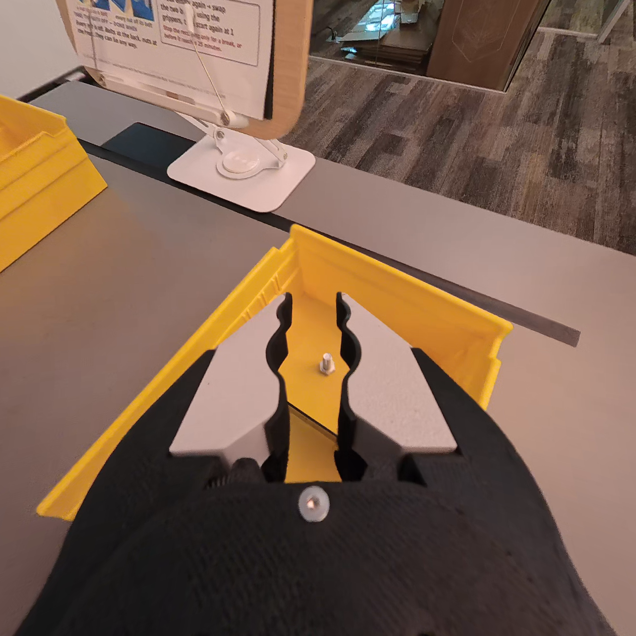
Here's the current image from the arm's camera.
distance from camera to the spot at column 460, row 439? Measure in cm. 6.5cm
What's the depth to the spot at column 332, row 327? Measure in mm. 324mm
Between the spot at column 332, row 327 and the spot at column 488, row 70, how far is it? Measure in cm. 259.7cm
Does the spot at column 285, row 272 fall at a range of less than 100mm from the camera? no
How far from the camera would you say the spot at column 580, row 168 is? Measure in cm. 152.5cm
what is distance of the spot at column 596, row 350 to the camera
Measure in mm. 306mm
